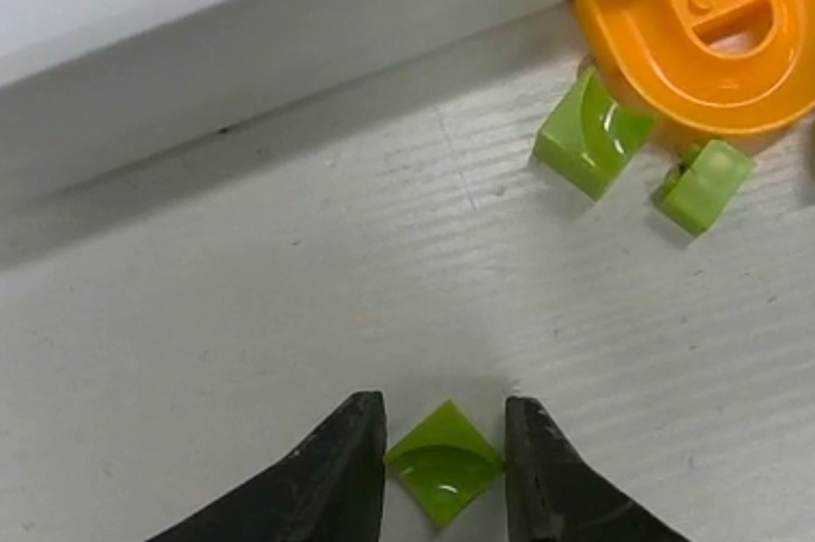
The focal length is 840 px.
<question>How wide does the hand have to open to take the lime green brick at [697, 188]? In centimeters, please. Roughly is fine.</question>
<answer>Approx. 1 centimeter.</answer>
